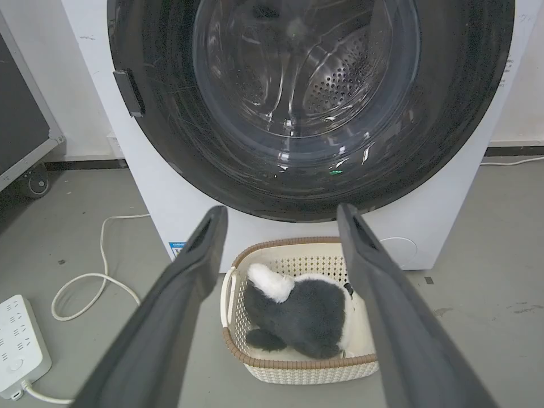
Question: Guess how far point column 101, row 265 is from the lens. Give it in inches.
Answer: 30.3 inches from the camera.

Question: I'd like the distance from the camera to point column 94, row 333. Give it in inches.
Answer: Point column 94, row 333 sits about 24.4 inches away.

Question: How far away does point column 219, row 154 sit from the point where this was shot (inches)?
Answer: Estimated at 17.2 inches.

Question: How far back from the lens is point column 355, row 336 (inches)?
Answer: I'd estimate 19.0 inches.

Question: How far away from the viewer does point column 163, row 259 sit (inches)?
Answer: Approximately 29.9 inches.

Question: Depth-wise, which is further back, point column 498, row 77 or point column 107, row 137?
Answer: That's point column 107, row 137.

